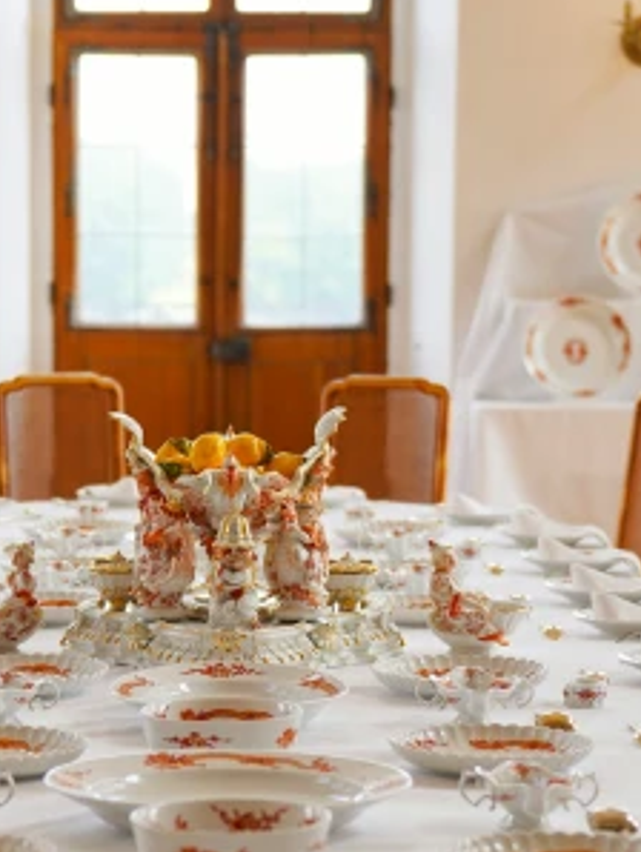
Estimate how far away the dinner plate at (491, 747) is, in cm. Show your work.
Edges: (394, 749), (592, 749)
Real size ≈ 21.7 cm
Size in the image = 592 - 394 = 198 px
Focal length ≈ 2390 px
Depth = focal length * real size / size in the image = 2390 * 21.7 / 198 = 261.9 cm
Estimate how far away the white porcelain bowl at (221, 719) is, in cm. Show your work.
Edges: (144, 719), (299, 724)
Real size ≈ 17.4 cm
Size in the image = sqrt((299 - 144)^2 + (724 - 719)^2) = 155 px
Depth = focal length * real size / size in the image = 2390 * 17.4 / 155 = 268.3 cm
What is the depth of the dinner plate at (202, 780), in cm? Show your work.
Edges: (47, 787), (411, 784)
Real size ≈ 36.4 cm
Size in the image = sqrt((411 - 47)^2 + (787 - 784)^2) = 364 px
Depth = focal length * real size / size in the image = 2390 * 36.4 / 364 = 239.0 cm
